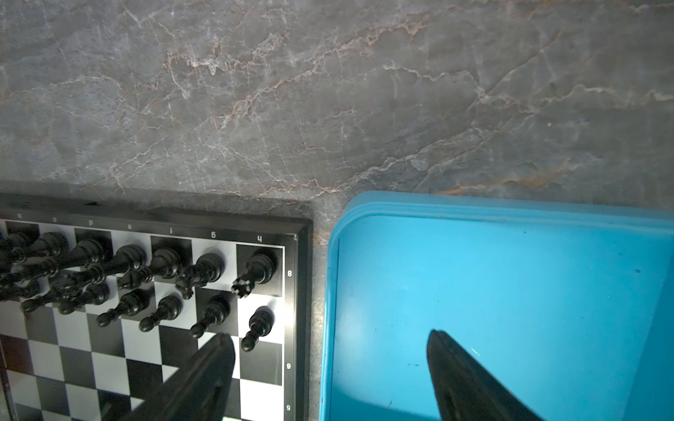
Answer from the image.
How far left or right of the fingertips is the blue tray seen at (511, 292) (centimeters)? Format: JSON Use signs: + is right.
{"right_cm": 11.3}
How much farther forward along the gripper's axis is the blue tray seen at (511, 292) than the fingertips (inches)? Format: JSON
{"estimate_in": 1.7}
